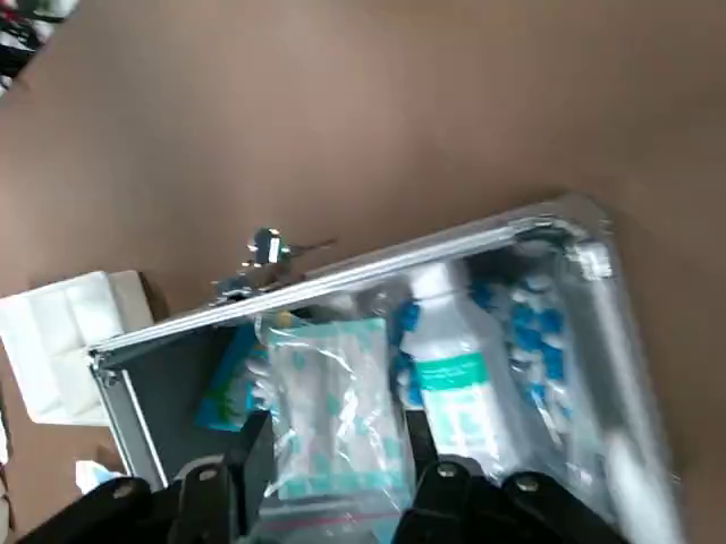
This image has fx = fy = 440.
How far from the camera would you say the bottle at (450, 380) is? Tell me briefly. That's 7.8 inches.
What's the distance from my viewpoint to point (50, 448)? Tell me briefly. Somewhere near 22.1 inches.
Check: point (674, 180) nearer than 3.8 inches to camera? No
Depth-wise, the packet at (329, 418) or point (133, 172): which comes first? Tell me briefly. Looks like the packet at (329, 418).
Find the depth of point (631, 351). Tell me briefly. That's 4.5 inches.
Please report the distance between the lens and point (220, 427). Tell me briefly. Estimated at 10.4 inches.
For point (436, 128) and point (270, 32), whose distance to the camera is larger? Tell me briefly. Point (270, 32) is further.
